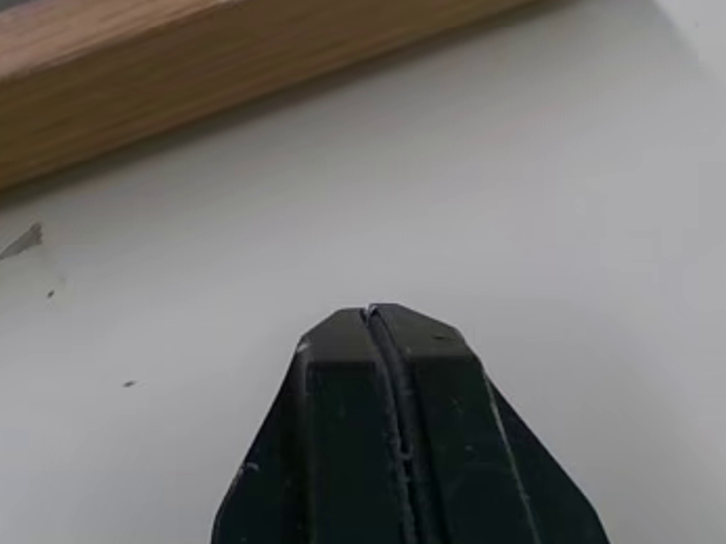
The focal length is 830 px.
- Find which of the point at (323,519) and the point at (80,124) lies farther from the camera. Reply in plain English.
- It would be the point at (80,124).
- The point at (162,15) or the point at (273,507): which one is nearer the camera? Reply in plain English.
- The point at (273,507) sits closer.
- Order the point at (352,373) and the point at (180,287) by distance to the camera: which is closest? Reply in plain English.
- The point at (352,373), it seems.
- Does the point at (122,327) lie beyond 5 cm of the camera?
- Yes
